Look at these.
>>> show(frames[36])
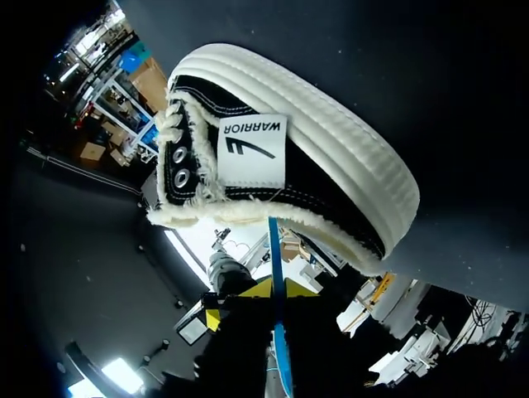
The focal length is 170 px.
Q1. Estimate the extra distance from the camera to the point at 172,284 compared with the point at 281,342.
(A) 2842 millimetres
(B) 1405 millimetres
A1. A

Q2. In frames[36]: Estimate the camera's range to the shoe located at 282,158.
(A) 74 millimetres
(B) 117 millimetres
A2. A

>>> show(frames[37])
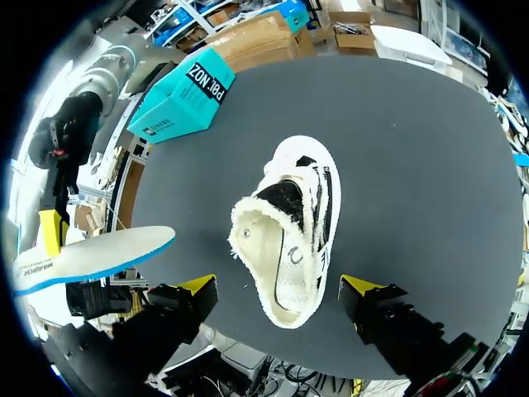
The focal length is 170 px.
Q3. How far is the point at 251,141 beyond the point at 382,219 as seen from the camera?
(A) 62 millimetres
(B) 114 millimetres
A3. B

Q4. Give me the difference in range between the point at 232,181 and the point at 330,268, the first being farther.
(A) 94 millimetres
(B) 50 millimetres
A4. A

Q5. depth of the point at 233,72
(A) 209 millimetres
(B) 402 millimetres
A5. B

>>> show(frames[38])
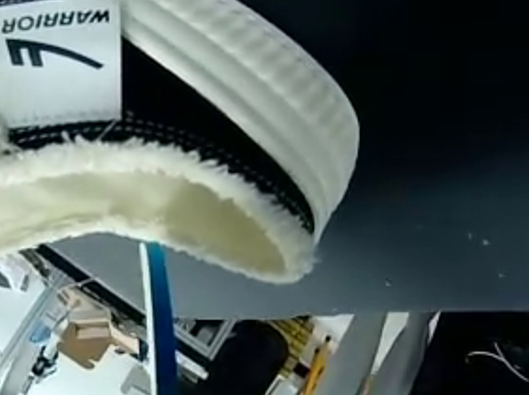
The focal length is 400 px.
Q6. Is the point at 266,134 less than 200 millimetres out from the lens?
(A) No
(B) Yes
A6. B

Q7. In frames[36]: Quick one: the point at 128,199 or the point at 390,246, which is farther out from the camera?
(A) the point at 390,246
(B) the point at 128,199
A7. B

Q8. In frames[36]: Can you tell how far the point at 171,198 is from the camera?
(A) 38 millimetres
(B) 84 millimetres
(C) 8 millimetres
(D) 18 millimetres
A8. B

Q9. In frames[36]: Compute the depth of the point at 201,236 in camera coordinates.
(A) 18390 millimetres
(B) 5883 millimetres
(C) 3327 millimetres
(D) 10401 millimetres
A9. C

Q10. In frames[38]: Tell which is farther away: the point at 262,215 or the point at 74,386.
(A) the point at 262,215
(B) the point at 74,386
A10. B

